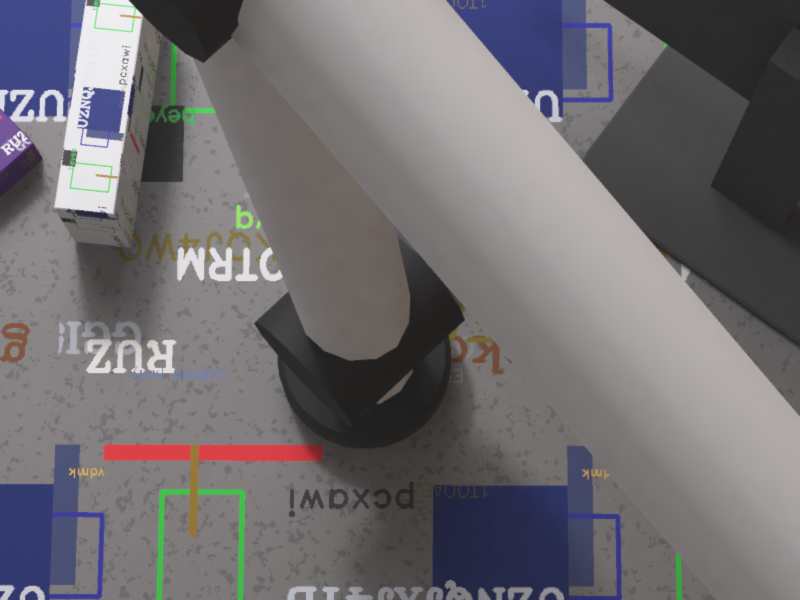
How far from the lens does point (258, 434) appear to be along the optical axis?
1521mm

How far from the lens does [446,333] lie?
4.534 ft

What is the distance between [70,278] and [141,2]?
74.1 centimetres

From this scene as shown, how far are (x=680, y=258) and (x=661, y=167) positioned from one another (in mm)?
65

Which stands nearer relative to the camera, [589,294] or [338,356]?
[589,294]

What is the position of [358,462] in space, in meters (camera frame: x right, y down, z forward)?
(-0.028, 0.109, 1.516)

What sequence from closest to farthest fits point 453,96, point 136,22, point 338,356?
point 453,96
point 338,356
point 136,22

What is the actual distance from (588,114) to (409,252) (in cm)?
26.6

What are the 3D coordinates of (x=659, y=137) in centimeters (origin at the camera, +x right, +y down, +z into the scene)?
(17.9, -11.2, 155.2)

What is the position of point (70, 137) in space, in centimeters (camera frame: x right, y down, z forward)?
(-21.5, -10.6, 147.3)

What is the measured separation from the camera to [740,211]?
5.053 ft

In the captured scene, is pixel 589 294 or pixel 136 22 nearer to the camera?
pixel 589 294

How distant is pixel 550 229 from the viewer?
2.591 ft

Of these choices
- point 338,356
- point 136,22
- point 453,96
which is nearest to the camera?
point 453,96

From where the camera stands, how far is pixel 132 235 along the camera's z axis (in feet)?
5.083

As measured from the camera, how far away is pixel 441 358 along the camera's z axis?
4.904ft

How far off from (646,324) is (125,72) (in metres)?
0.754

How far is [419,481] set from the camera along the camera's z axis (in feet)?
4.962

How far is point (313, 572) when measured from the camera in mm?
1500

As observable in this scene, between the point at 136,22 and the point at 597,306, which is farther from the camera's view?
the point at 136,22

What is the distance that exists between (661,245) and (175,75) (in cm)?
35.8

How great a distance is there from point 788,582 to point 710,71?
0.682 metres

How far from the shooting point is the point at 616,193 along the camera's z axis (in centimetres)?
154.4
